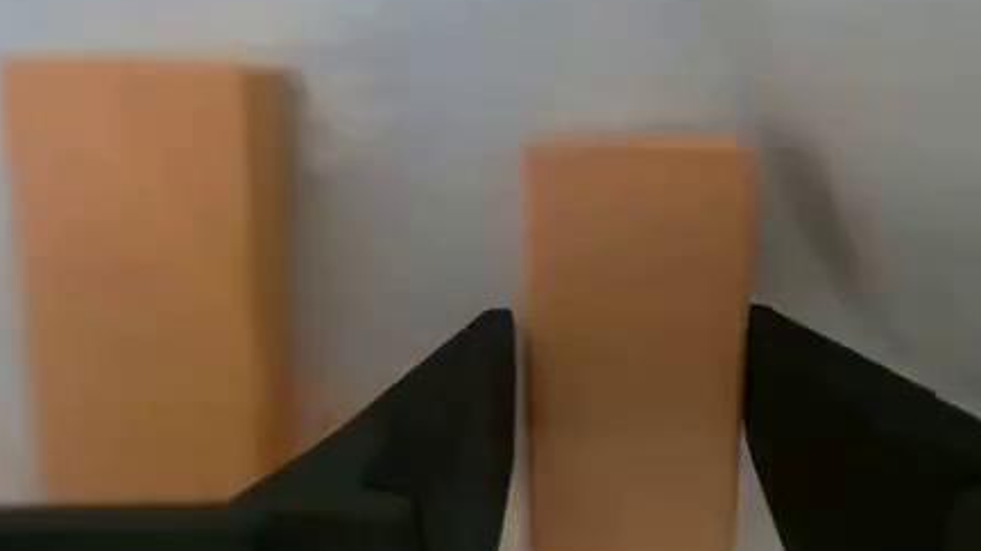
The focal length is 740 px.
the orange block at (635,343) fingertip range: 0.3 inches
